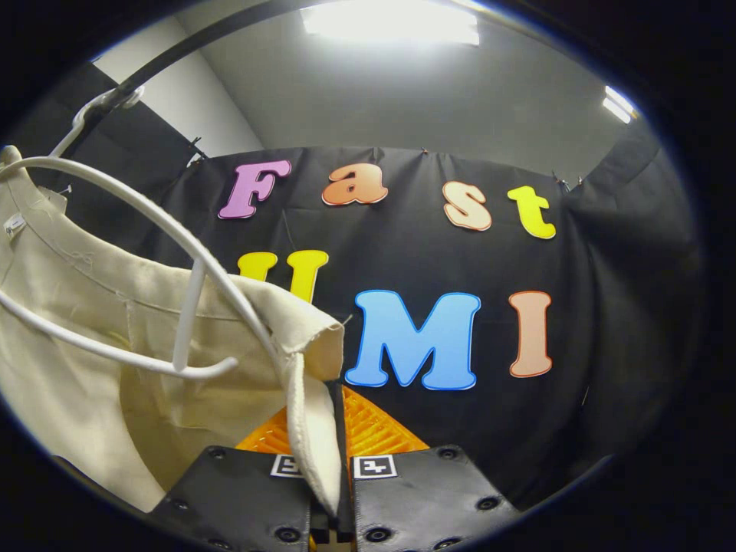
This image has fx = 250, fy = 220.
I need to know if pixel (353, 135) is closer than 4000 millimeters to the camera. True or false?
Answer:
True.
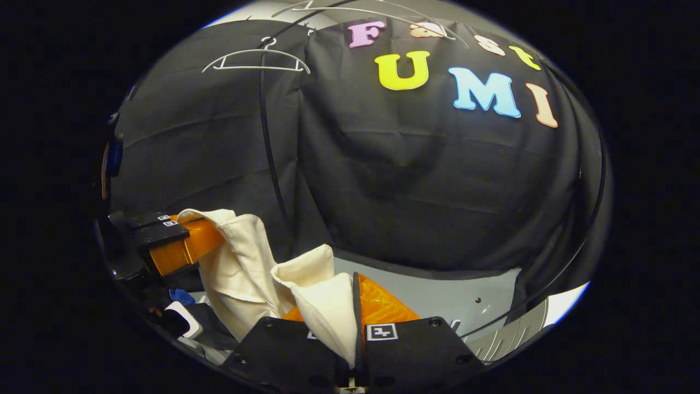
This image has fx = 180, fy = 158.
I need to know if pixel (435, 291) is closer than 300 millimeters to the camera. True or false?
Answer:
False.
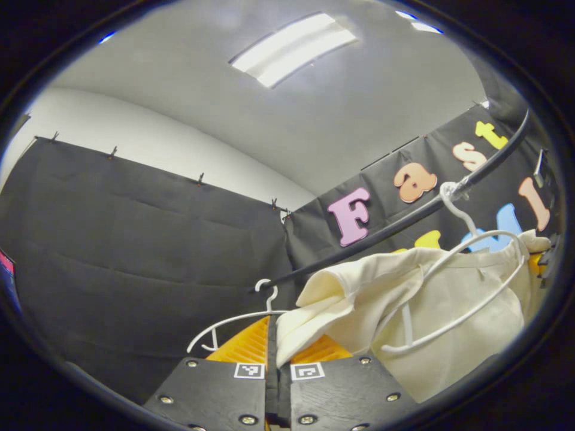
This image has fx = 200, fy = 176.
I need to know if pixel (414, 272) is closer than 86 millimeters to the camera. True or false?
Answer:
False.
